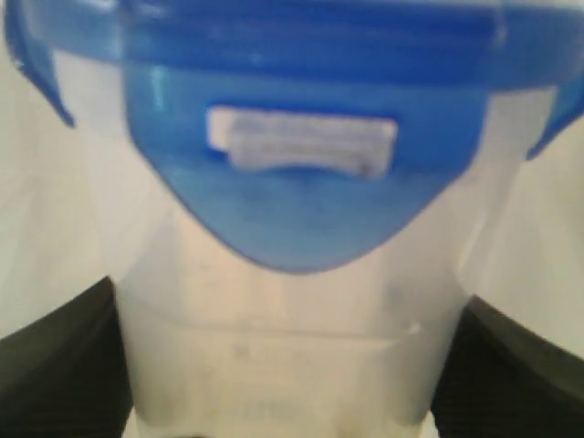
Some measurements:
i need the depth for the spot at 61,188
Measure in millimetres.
467 millimetres
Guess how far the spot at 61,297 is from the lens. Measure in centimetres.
43.9 centimetres
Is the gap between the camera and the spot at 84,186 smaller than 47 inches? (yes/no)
yes
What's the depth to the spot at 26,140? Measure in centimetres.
46.4 centimetres
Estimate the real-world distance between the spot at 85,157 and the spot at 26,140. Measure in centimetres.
5.7 centimetres
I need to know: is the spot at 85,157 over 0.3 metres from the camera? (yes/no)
yes
